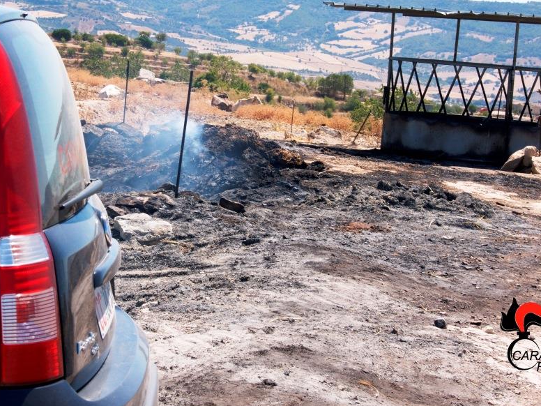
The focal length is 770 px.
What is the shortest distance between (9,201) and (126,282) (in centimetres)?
492

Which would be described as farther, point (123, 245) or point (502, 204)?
point (502, 204)

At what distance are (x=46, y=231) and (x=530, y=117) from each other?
24.5 meters

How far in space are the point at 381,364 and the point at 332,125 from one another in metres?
29.5

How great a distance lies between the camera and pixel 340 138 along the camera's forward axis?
94.2 ft

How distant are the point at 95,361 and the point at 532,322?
5.23 meters

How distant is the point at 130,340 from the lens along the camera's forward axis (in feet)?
10.9

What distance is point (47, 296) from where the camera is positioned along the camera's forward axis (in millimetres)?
2419

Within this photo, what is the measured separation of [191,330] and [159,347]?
1.48 feet

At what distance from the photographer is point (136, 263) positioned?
7.85 m

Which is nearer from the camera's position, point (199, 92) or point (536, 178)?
point (536, 178)

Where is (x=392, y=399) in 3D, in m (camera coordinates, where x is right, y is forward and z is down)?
(0.79, 5.05, 1.27)

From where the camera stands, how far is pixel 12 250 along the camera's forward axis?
2365 mm

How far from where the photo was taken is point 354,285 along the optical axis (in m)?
7.39

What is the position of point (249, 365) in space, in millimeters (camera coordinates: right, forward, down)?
(-141, 5295, 1111)

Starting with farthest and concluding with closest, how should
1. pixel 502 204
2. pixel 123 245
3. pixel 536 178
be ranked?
pixel 536 178
pixel 502 204
pixel 123 245

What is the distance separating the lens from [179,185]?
44.2 feet

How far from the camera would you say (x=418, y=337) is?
621cm

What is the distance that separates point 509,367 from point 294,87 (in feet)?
221

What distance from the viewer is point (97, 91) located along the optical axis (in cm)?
3391

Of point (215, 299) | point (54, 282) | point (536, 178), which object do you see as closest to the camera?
point (54, 282)

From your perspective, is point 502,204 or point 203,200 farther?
point 502,204

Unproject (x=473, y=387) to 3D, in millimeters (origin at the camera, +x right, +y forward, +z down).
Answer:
(1396, 5380, 1272)
